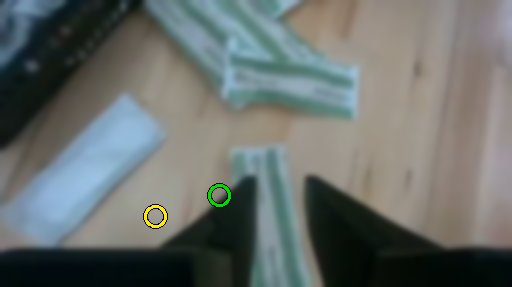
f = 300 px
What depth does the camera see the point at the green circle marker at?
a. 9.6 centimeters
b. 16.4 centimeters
b
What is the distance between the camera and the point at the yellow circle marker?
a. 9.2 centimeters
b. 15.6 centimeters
b
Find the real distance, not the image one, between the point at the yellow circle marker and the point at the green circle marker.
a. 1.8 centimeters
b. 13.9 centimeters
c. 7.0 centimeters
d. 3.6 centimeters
d
